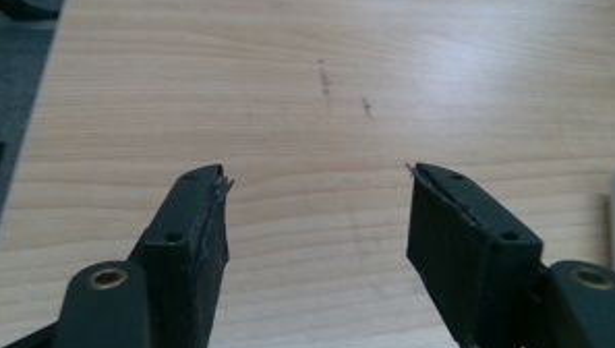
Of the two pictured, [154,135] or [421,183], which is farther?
[154,135]

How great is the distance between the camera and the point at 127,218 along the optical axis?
0.592ft

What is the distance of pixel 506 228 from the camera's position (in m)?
0.076

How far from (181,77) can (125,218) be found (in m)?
0.089

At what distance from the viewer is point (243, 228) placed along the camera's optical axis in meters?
0.186

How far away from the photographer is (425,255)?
9.8 cm

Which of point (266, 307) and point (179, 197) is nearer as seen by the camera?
point (179, 197)

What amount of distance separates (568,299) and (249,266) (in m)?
0.129

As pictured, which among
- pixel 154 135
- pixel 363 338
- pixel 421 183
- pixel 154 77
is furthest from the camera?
pixel 154 77

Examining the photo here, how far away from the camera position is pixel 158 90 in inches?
8.90

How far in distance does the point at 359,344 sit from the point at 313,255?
1.50 inches

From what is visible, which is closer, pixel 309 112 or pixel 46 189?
pixel 46 189

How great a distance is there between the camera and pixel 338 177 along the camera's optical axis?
210mm

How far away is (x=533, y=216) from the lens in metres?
0.214

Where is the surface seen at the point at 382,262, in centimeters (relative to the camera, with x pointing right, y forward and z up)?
(3.0, 18.8, -3.6)

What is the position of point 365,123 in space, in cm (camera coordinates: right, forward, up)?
(2.9, 23.4, 2.6)

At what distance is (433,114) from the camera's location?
24.5 cm

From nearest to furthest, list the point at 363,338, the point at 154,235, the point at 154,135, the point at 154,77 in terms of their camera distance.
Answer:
the point at 154,235 < the point at 363,338 < the point at 154,135 < the point at 154,77

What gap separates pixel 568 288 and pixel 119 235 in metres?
0.157

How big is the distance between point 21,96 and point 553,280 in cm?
125.2

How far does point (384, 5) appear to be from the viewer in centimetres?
30.3

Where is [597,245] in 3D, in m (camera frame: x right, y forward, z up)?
(0.128, 0.210, -0.032)
